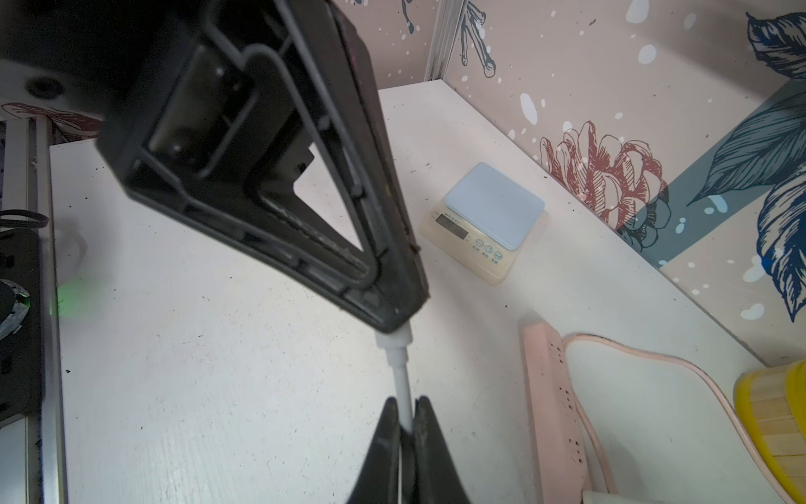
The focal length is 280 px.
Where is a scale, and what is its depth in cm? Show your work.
Location: (480, 223)
Edges: (446, 195), (521, 245)
Size in the image = √((521 − 446)² + (245 − 195)²) = 90 px
True size ≈ 12.4 cm
Distance from the camera = focal length × true size ÷ size in the image = 280 × 12.4 ÷ 90 = 38.6 cm
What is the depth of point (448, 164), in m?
0.516
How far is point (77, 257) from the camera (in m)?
0.309
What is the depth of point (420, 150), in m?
0.524
